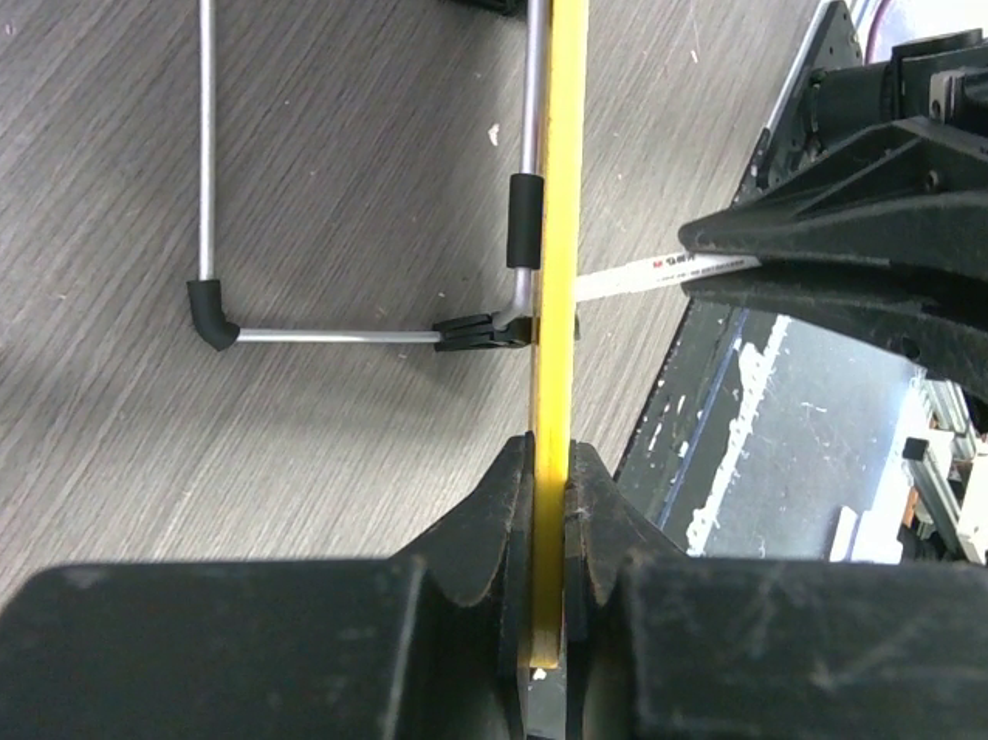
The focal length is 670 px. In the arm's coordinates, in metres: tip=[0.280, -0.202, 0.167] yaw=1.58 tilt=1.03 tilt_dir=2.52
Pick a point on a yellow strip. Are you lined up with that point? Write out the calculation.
Yellow strip: pixel (553, 356)
Spot straight below the gripper: (266, 388)
Error right in the picture ≈ -0.020 m (as if seen from straight overhead; perspective puts the point's pixel right of the landing spot)
Error up in the picture ≈ 0.024 m
Picture right, in the arm's axes = (cos(yaw), sin(yaw)) = (cos(1.58), sin(1.58)) = (-0.009, 1.000)
Picture up, in the arm's axes = (-sin(yaw), cos(yaw)) = (-1.000, -0.009)
Move = error right × picture right + error up × picture up = -0.020 × (-0.009, 1.000) + 0.024 × (-1.000, -0.009) = (-0.024, -0.020) m
New position = tip + move = (0.280, -0.202) + (-0.024, -0.020) = (0.256, -0.222) m
Length of the move = √((-0.024)² + (-0.020)²) = 0.031 m
Lined up (within 0.02 m)? 0.031 ≥ 0.02, so no
